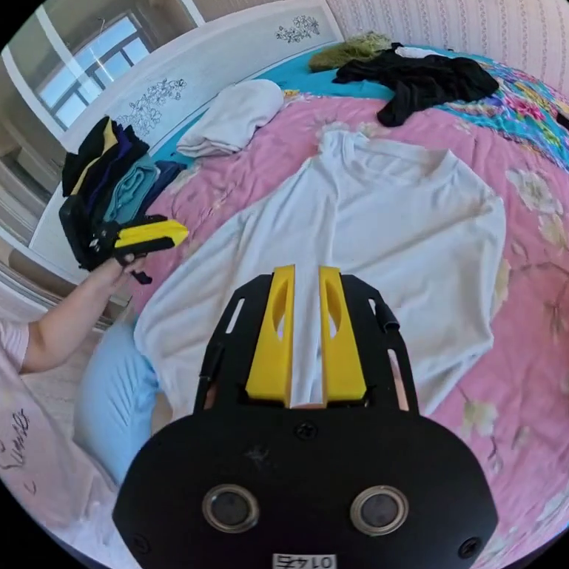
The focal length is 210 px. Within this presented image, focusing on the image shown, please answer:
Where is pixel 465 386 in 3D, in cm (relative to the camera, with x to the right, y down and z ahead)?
(20.0, 12.2, 16.2)

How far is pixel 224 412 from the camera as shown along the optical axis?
0.05 meters

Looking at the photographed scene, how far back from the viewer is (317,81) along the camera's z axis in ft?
2.00

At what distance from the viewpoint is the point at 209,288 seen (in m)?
0.35

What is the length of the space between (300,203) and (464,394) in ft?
1.25

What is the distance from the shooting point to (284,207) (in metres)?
0.36

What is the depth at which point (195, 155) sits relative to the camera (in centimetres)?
58.4

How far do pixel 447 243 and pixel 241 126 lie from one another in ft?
1.89

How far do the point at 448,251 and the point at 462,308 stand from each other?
8.1cm

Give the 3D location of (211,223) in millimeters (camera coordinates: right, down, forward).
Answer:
(-160, -128, 424)

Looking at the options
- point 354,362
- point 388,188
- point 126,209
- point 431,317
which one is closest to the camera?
point 354,362

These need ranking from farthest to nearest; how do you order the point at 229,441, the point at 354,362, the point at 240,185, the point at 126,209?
the point at 126,209
the point at 240,185
the point at 354,362
the point at 229,441

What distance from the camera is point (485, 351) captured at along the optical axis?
163 millimetres

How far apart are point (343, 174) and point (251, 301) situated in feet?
1.17

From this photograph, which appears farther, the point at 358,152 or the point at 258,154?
the point at 258,154

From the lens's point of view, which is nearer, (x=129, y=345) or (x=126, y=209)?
(x=129, y=345)

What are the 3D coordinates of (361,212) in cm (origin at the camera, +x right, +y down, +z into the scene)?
(12.2, -11.5, 30.5)

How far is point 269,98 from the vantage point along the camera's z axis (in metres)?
0.48

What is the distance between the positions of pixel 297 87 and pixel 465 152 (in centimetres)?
76.9

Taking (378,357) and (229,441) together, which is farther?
(378,357)

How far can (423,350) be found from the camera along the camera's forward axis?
20.2 centimetres

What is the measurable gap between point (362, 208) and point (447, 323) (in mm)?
217

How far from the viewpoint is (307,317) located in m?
0.27
